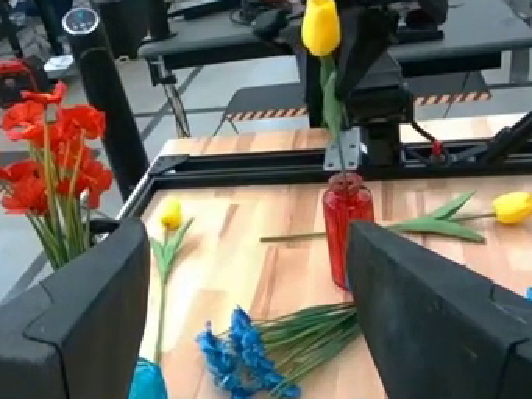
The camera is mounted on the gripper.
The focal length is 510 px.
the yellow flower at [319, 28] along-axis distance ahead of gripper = 12 inches
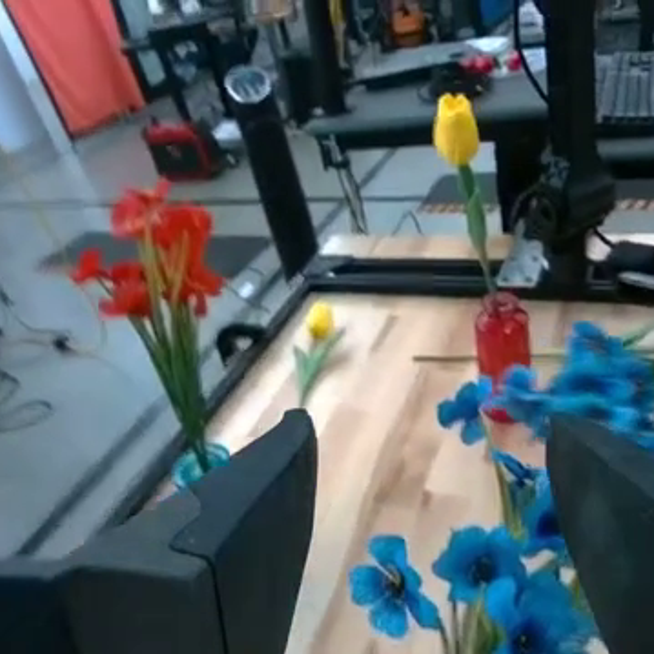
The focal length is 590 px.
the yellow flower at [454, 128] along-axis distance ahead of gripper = 13 inches
